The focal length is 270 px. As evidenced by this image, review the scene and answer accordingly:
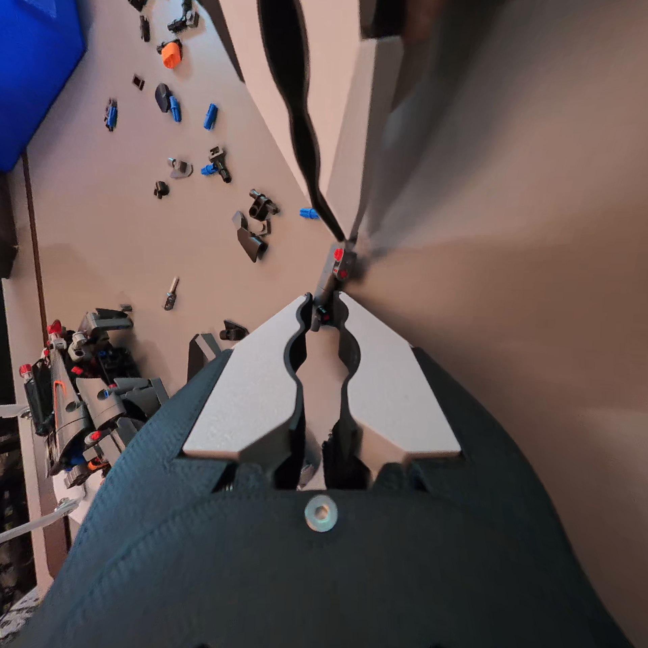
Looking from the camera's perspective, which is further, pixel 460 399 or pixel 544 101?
pixel 544 101

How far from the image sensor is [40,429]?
0.22 metres

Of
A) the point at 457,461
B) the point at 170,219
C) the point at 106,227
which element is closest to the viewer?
the point at 457,461

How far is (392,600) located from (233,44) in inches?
6.01

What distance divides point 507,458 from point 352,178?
9.4 centimetres

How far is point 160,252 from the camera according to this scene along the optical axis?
233mm

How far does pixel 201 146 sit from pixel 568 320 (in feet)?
0.80

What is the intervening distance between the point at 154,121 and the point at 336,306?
0.774 feet

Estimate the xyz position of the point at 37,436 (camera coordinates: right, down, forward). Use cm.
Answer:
(-44.0, 17.4, 41.9)

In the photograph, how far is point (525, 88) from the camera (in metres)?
0.11

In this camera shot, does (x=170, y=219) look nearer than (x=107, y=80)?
Yes

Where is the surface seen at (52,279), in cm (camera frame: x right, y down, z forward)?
(-34.6, -5.6, 34.9)

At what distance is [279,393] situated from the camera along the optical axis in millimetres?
78

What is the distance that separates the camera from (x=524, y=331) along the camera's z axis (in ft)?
0.37

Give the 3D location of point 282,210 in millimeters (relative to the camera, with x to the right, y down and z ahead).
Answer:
(-25, -70, 168)

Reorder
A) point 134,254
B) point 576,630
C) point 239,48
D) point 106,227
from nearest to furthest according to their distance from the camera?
1. point 576,630
2. point 239,48
3. point 134,254
4. point 106,227

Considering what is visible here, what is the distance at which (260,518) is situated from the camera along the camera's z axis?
0.05m

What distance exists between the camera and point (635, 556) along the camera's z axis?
0.10 meters

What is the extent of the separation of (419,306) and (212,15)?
0.443 feet

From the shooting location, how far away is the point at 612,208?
0.10 meters

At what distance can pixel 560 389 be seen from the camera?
0.357 ft

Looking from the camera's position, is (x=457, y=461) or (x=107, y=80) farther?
(x=107, y=80)

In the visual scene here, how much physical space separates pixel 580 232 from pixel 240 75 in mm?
139
